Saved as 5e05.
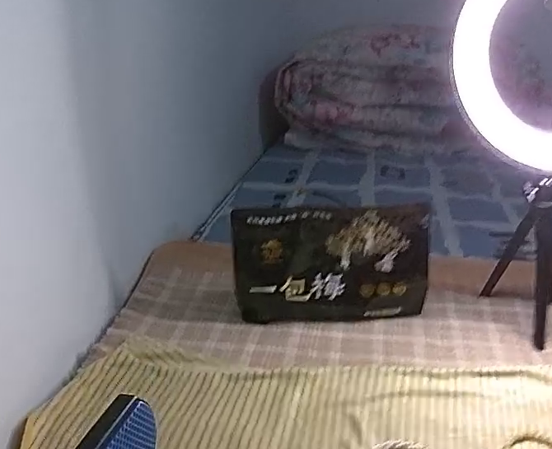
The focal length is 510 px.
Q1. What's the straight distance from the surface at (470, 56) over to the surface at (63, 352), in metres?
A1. 0.550 meters.

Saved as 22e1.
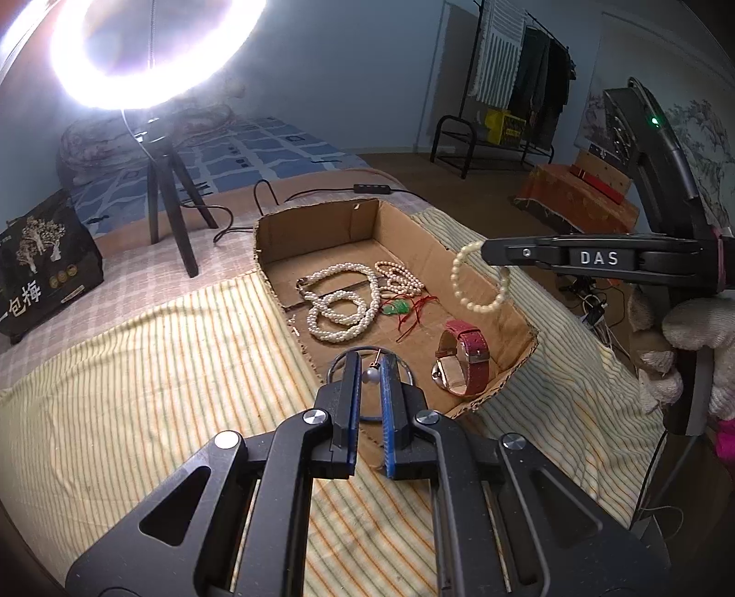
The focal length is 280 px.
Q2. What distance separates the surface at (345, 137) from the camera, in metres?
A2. 1.679 meters.

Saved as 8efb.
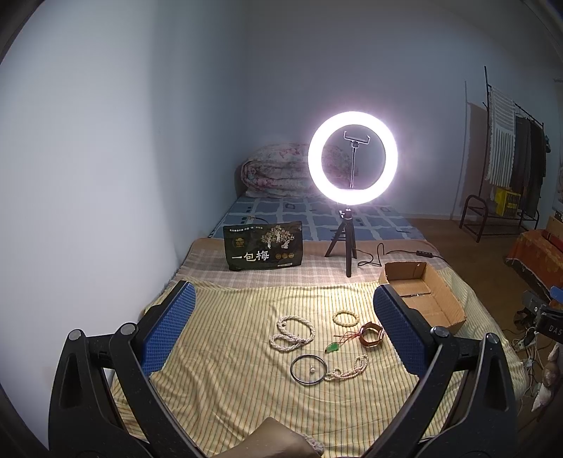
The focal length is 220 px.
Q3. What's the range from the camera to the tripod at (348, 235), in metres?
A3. 0.639 meters.

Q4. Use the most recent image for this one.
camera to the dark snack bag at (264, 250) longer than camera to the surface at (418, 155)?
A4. No.

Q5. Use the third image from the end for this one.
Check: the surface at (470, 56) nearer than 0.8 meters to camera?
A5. Yes.

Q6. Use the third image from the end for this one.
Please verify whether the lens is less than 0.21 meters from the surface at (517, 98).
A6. No.

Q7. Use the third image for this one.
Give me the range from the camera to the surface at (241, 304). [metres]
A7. 0.519 meters.

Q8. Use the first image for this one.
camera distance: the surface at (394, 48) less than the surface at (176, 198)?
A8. No.

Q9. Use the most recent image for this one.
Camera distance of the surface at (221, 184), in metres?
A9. 1.100 meters.

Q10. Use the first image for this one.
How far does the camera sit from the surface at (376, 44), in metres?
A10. 1.227 meters.

